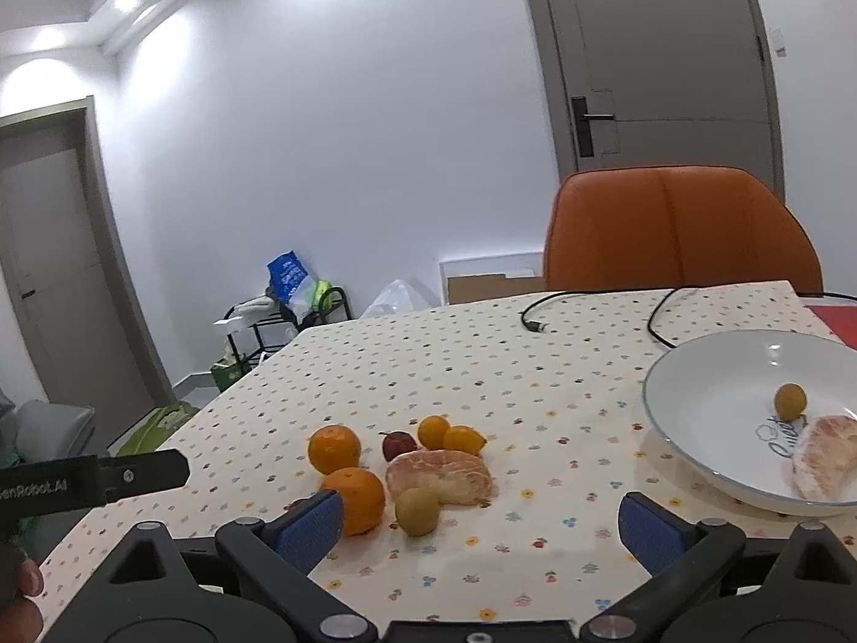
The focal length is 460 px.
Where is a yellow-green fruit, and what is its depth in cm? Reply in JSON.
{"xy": [416, 507], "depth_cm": 25.1}
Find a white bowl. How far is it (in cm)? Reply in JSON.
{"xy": [710, 391], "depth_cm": 30.9}
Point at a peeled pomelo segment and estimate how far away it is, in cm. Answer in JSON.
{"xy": [835, 446], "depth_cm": 21.3}
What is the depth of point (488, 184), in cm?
163.4
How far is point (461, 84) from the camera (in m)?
1.456
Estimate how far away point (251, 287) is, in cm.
207.7
